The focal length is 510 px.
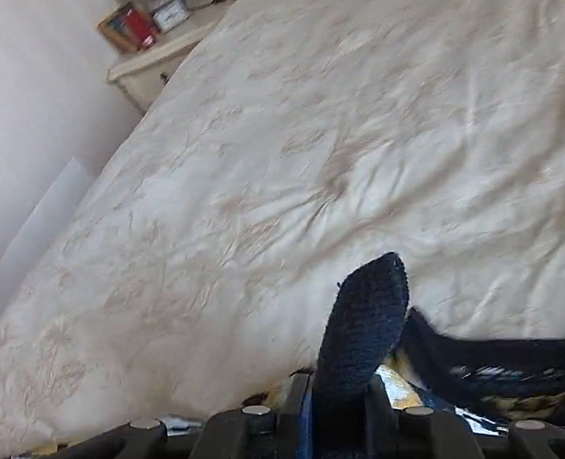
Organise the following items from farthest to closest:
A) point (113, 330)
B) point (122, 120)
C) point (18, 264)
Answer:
point (122, 120)
point (18, 264)
point (113, 330)

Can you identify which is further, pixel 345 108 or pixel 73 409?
pixel 345 108

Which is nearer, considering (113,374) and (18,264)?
(113,374)

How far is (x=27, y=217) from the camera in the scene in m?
1.39

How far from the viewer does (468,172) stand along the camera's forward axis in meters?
0.44

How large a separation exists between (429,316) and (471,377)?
0.202ft

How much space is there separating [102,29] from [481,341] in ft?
5.39

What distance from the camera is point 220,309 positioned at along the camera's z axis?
46.7 cm

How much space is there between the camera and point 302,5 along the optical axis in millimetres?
914

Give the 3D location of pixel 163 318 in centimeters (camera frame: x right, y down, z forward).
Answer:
(-12.1, 8.7, 49.6)

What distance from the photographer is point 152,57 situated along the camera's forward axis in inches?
58.55

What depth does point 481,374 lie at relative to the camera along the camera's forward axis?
30.8cm

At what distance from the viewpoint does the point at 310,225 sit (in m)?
0.48

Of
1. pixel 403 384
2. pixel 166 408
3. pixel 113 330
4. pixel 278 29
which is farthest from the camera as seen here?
pixel 278 29

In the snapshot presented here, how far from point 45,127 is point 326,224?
1285 millimetres

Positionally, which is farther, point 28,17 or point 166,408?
point 28,17

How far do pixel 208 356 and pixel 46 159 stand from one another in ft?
4.13

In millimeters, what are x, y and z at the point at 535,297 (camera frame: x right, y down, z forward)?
(178, 46, 325)

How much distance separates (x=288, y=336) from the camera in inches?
16.04

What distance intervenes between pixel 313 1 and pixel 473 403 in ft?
2.69

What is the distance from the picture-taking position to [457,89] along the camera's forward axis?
0.53 m

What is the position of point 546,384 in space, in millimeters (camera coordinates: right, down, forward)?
(168, 98, 284)

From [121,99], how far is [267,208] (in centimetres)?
132.3
